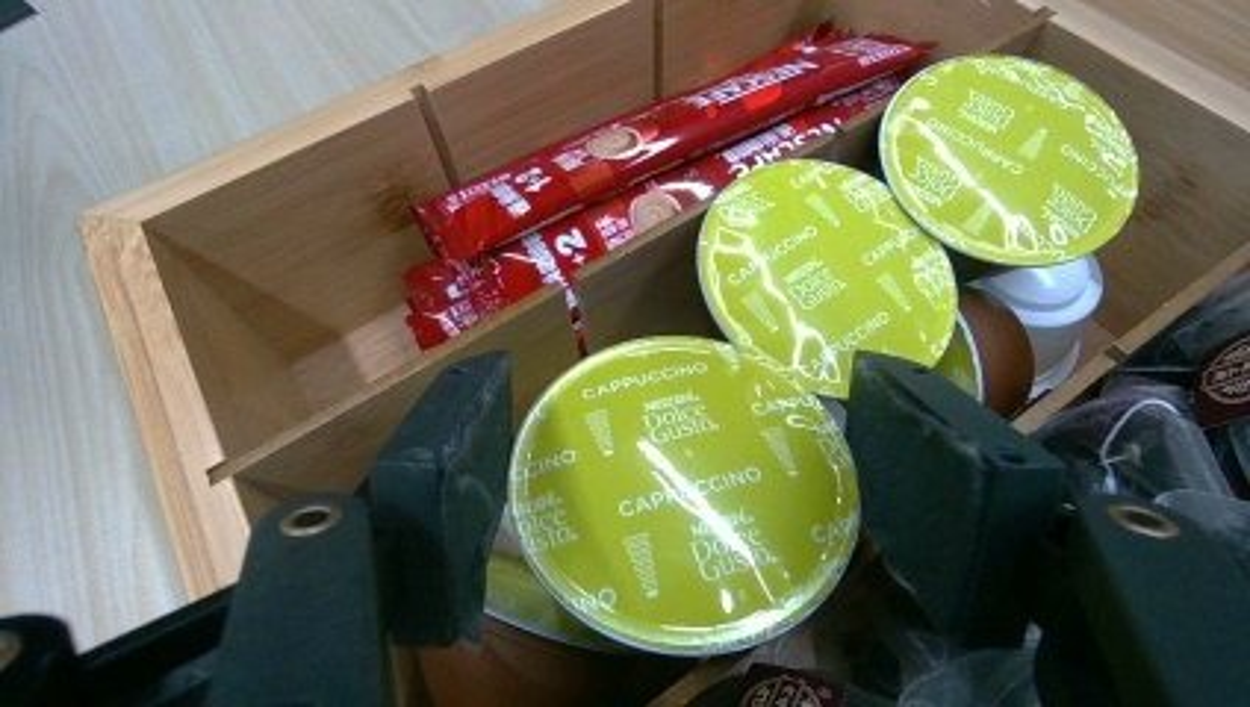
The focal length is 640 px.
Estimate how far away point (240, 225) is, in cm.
15.2
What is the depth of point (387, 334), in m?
0.199
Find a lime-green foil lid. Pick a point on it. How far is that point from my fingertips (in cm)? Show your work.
Where the fingertips would meet: pixel (674, 390), depth ≈ 11.2 cm
Lime-green foil lid: pixel (682, 505), depth ≈ 7.8 cm
Ahead = object depth - fingertip depth = 7.8 - 11.2 = -3.4 cm
Right of the fingertips ≈ -0.2 cm
Down from the fingertips ≈ 1.2 cm
Total distance = √(ahead² + right² + down²) = √((-3.4)² + (-0.2)² + 1.2²) = 3.6 cm
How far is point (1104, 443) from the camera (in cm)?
12.6
